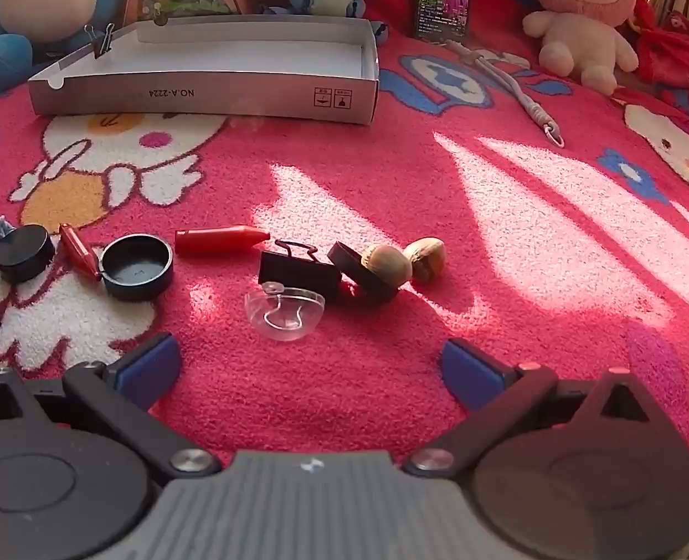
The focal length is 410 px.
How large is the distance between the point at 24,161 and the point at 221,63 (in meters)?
0.219

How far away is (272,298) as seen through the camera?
0.160 metres

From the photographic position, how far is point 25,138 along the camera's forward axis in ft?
0.813

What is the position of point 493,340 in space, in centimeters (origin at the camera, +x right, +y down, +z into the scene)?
(6.2, 2.6, 16.4)

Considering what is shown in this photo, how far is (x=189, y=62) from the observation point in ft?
1.185

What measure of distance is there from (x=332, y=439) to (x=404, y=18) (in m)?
0.560

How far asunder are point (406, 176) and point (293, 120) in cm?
9.7

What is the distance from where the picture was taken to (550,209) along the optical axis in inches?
9.06

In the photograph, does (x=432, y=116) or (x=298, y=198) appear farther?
(x=432, y=116)

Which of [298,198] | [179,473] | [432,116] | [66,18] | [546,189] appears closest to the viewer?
[179,473]

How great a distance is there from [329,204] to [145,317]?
0.112 metres

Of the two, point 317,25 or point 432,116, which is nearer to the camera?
point 432,116

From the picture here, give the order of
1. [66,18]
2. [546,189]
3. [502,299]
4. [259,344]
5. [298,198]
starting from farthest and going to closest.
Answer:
[66,18] > [546,189] > [298,198] > [502,299] > [259,344]

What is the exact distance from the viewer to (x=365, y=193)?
22.9 centimetres

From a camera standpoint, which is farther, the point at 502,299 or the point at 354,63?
the point at 354,63

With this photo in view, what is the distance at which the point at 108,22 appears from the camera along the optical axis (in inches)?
15.78

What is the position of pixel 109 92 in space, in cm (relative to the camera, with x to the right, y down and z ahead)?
(-18.1, -14.2, 25.8)

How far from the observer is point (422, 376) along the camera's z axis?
151mm

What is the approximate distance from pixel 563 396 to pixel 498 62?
19.22 inches

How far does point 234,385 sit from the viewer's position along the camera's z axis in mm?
141

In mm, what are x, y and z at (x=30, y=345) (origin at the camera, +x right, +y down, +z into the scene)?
(-128, 31, 133)

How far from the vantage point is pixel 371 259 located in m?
0.166

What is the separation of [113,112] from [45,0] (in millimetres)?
273
